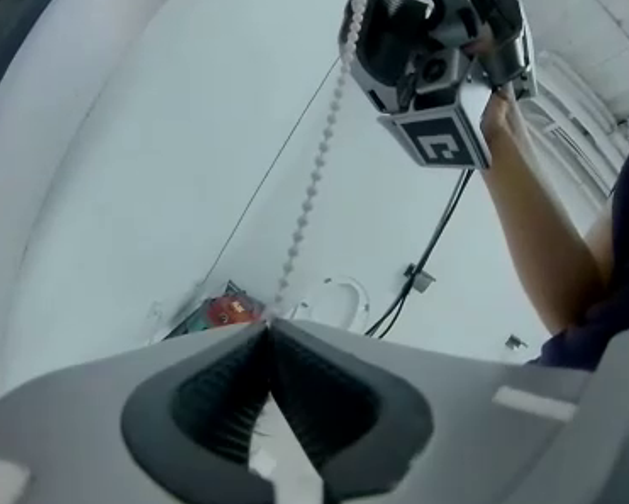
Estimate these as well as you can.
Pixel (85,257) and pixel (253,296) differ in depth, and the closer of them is pixel (85,257).
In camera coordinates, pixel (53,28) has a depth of 103 millimetres.
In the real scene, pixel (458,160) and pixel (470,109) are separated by 39 millimetres, point to point.
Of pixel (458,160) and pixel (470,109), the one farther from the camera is pixel (458,160).
